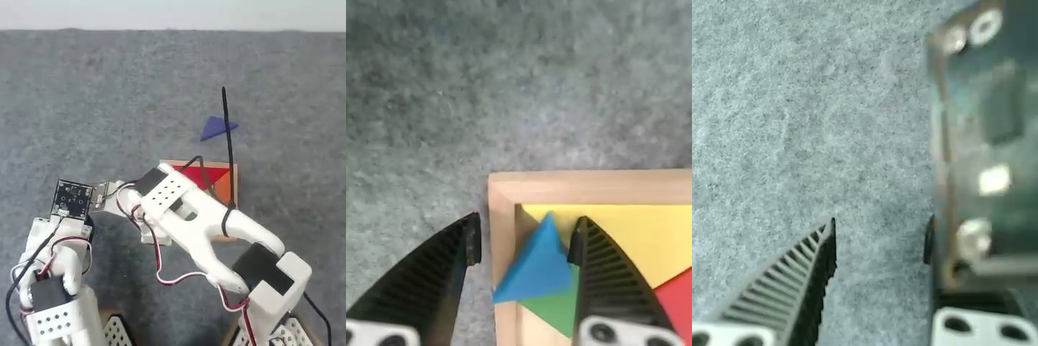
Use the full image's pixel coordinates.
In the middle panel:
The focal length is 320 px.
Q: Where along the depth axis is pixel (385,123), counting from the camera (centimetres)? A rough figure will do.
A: Roughly 12 centimetres from the viewpoint.
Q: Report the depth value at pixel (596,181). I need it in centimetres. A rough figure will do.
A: Its depth is about 12 centimetres.
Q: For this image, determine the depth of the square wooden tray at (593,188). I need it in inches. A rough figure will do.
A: 5 inches or so.
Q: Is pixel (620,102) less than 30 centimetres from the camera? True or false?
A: True.
